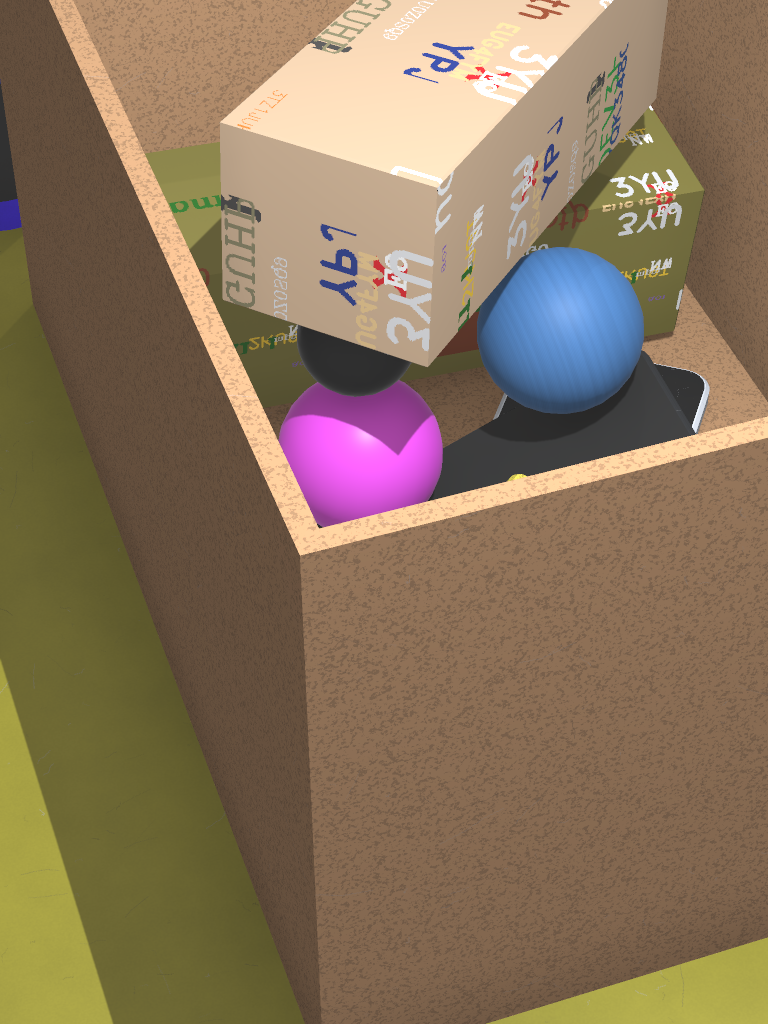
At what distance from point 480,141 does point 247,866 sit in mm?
239

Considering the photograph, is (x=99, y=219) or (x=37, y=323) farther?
(x=37, y=323)

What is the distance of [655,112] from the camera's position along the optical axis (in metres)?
0.894

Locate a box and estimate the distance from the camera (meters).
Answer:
(423, 158), 0.688 meters

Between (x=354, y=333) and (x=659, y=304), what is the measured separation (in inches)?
8.41

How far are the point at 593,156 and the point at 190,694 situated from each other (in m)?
0.231

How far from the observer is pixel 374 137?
2.286 ft

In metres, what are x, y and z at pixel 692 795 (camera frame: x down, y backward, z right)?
(0.080, -0.656, 0.087)

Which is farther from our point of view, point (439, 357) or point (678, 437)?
point (439, 357)

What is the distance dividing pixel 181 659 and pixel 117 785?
0.046m

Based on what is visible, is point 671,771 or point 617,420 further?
point 617,420

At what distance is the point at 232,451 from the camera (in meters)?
0.587

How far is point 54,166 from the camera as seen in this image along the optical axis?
2.564ft

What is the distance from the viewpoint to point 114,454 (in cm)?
81.2

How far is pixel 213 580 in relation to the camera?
2.186 ft

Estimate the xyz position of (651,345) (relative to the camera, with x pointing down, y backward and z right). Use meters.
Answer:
(-0.066, -0.920, 0.106)

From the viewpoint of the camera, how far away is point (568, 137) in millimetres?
772

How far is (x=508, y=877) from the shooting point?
652mm
